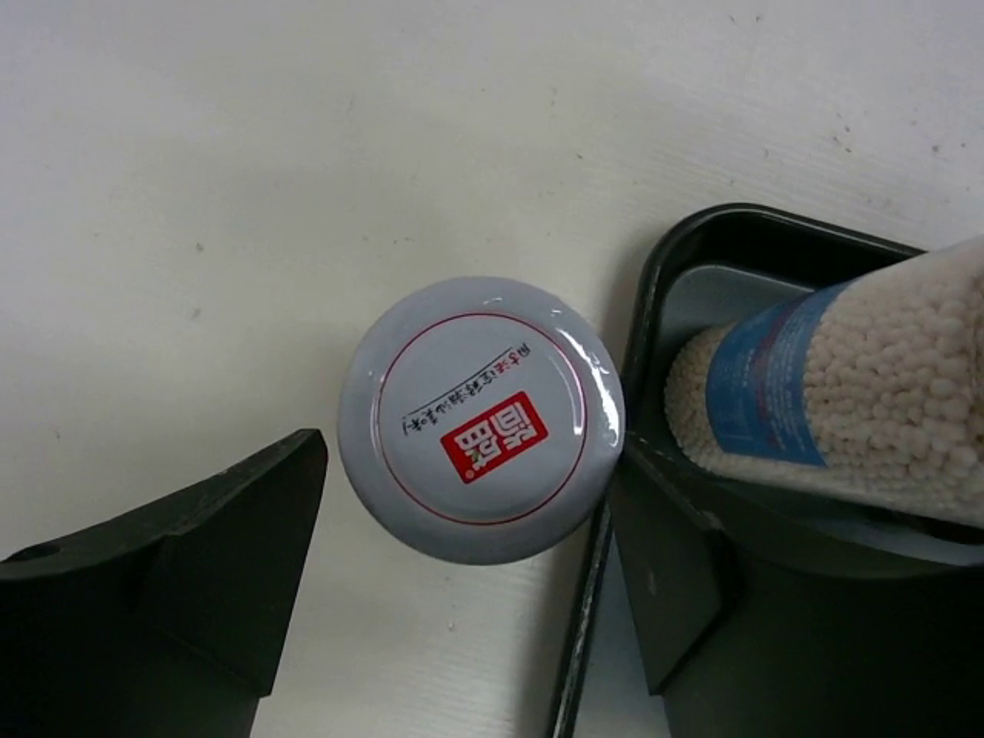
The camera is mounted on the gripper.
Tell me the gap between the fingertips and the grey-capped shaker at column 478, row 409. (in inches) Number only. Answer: 1.1
